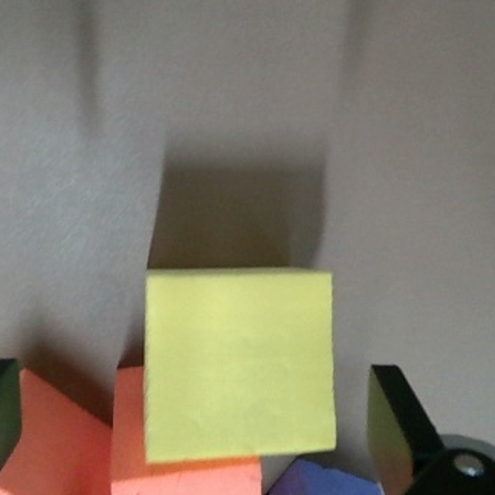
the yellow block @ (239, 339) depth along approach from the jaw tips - 3.5 cm
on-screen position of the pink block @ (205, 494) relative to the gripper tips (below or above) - Below
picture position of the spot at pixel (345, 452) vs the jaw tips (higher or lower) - Lower
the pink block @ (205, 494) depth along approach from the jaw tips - 6.3 cm
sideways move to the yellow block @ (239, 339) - Right 1.2 cm
